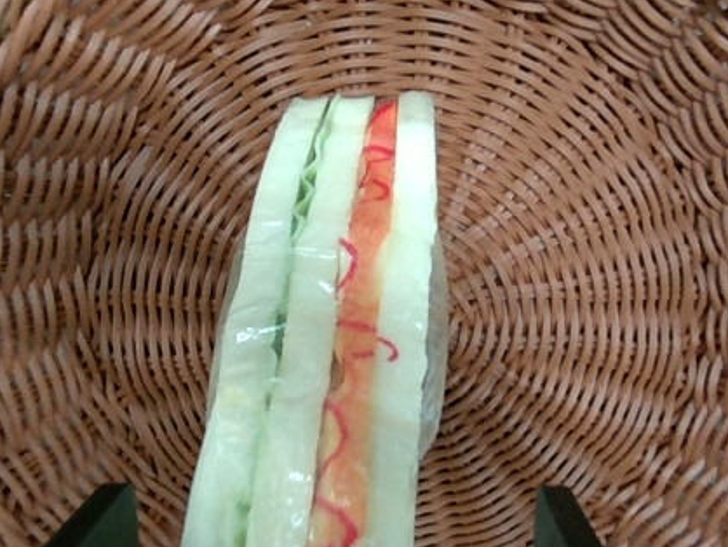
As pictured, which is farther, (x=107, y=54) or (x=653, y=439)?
(x=653, y=439)

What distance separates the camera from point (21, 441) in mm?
226

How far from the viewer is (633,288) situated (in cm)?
23.4

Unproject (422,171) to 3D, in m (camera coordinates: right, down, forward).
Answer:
(0.016, -0.028, 0.186)

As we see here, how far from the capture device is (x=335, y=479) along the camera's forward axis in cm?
14.5

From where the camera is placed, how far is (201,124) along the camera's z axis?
0.232 metres

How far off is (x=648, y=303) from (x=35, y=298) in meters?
0.210

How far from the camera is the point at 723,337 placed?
0.758 feet

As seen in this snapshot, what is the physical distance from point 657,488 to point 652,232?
0.094 metres

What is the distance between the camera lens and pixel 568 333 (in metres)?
0.238

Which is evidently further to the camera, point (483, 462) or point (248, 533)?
point (483, 462)

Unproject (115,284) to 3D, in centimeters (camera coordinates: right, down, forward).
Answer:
(-8.8, 0.4, 24.4)

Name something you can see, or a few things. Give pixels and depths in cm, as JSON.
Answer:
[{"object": "sandwich", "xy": [326, 396], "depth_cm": 15.3}, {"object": "basket", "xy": [666, 202], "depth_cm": 22.9}]

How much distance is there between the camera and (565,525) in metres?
0.126

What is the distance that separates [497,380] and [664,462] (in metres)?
0.070

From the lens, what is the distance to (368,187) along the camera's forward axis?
0.183 m

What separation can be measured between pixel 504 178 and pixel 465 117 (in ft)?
0.080

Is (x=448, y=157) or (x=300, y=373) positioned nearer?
(x=300, y=373)
